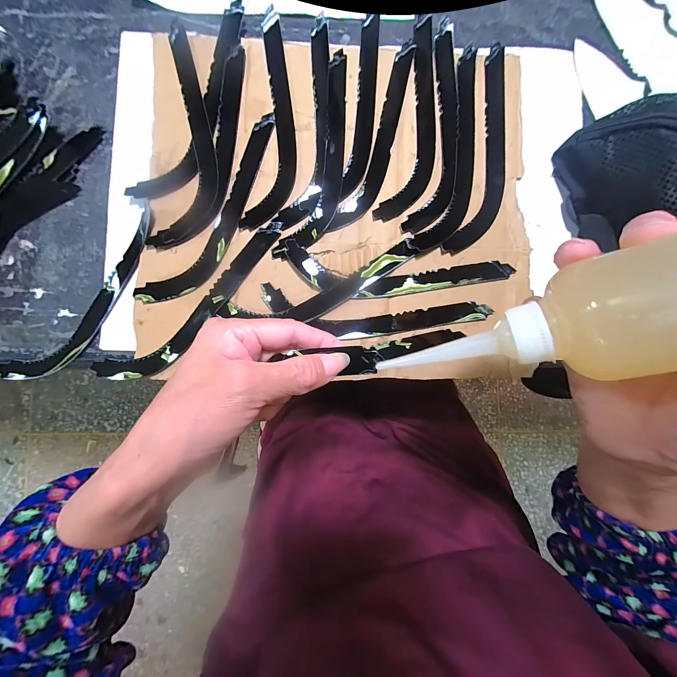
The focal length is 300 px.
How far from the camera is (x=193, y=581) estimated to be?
1013 millimetres

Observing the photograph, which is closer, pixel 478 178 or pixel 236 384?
pixel 236 384

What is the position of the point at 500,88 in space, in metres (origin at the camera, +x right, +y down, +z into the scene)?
(0.162, -0.249, 0.294)

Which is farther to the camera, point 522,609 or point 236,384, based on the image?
point 522,609

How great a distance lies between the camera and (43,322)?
0.921 feet

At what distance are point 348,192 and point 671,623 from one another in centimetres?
41.9

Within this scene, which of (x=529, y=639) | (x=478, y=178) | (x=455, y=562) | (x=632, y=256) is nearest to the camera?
(x=632, y=256)

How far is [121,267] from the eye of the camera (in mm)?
281

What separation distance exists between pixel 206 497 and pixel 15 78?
1177 millimetres

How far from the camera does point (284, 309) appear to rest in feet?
0.908

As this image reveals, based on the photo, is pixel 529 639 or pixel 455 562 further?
pixel 455 562

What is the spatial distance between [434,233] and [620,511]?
25.4 centimetres

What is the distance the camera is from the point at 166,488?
0.147m

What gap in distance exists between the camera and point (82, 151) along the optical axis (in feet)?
0.939

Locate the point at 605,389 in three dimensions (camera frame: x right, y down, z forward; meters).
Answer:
(0.150, 0.029, 0.165)

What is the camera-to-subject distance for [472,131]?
290 mm

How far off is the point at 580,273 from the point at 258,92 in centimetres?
32.6

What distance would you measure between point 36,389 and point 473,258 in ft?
4.870

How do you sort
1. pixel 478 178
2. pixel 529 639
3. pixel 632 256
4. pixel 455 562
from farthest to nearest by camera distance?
pixel 478 178, pixel 455 562, pixel 529 639, pixel 632 256

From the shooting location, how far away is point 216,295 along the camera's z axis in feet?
0.904

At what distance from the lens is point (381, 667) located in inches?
7.24

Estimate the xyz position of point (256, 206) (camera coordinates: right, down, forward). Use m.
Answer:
(-0.079, -0.127, 0.284)

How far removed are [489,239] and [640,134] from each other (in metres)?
0.133
